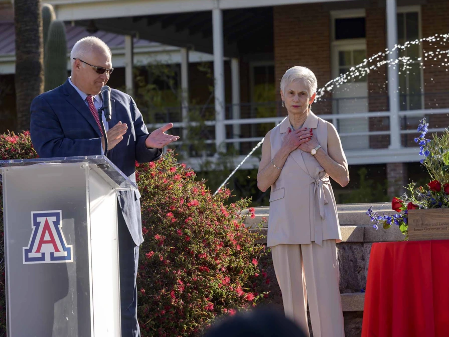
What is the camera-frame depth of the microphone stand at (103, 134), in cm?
712.0
